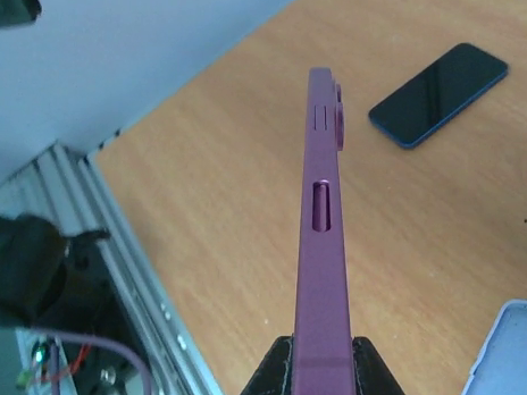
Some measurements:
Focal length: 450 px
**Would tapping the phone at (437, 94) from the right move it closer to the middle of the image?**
yes

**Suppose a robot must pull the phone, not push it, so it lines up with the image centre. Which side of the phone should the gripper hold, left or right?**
left

